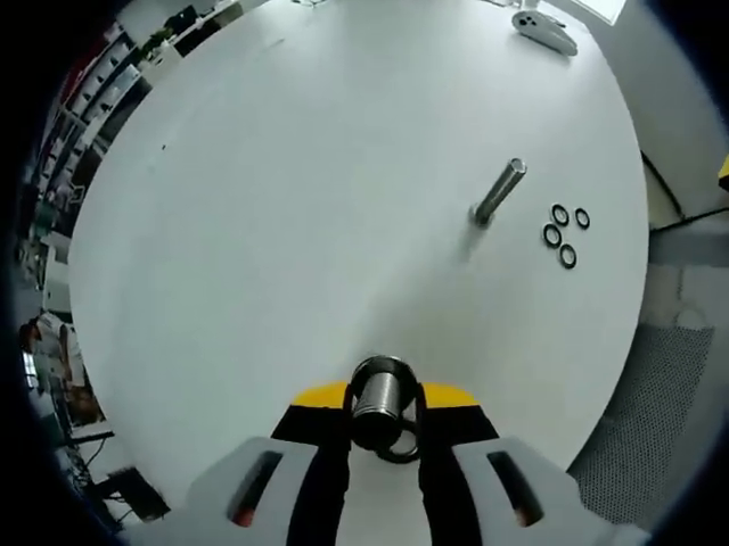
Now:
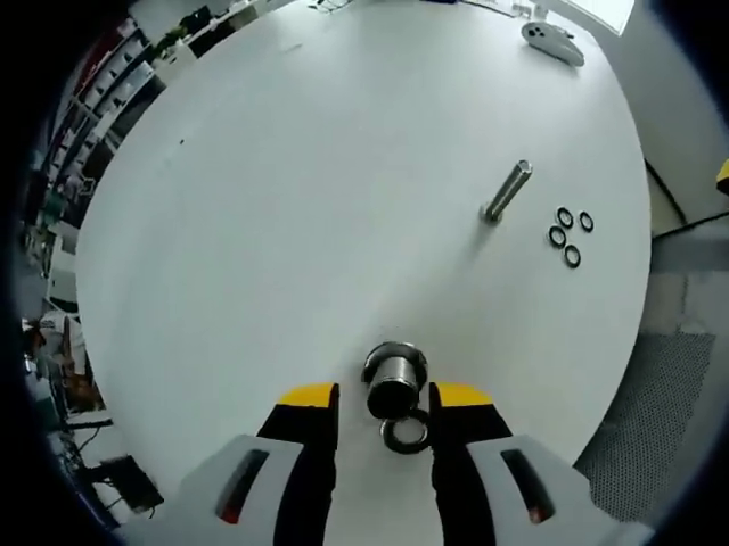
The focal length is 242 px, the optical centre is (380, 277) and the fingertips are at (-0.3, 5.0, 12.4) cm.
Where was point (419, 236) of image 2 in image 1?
[406, 239]
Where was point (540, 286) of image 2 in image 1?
[534, 287]
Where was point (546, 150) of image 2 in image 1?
[536, 142]
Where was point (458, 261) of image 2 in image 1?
[448, 263]
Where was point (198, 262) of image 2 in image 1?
[188, 268]
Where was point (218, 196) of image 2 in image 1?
[204, 199]
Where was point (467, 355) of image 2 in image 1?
[458, 357]
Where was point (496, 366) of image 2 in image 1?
[488, 367]
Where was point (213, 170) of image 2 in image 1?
[200, 171]
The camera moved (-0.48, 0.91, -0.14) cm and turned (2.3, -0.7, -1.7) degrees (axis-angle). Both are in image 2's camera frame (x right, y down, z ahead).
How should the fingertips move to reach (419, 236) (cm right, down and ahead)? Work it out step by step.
Same point in image 1: (406, 239)
Lens distortion: small
With the camera's turn undone = (406, 239) rotated by (-2.3, 0.7, 1.7) degrees = (410, 250)
Disparity in y = 250 − 236 = 14 px
Pixels from centre = 250 − 277 = -27 px
Depth = (focal length × move down − pixels from centre × move ahead) ÷ disparity = (242 × 0.91 − (-27) × (-0.14)) ÷ 14 = (220.22 − 3.78) ÷ 14 = 216.44 ÷ 14 = 15.5 cm
Right of the camera = (x − centre x) × depth ÷ focal length = (419 − 380) × 15.5 ÷ 242 = 2.5 cm
Down from the camera = (y − centre y) × depth ÷ focal length = (236 − 277) × 15.5 ÷ 242 = -2.6 cm
From the fingertips = (right, down, depth) − fingertips = (2.5, -2.6, 15.5) − (-0.3, 5.0, 12.4) = (2.8, -7.6, 3.1) cm
Between the fingers? no
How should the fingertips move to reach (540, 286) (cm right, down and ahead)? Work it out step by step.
Same point in image 1: (534, 287)
Lens distortion: too large to triangulate
Depth by eye ≈ 14.7 cm
Right of the camera ≈ 11.6 cm
Down from the camera ≈ 0.6 cm
From the fingertips = (right, down, depth) − fingertips = (11.6, 0.6, 14.7) − (-0.3, 5.0, 12.4) = (11.9, -4.4, 2.3) cm
Between the fingers? no
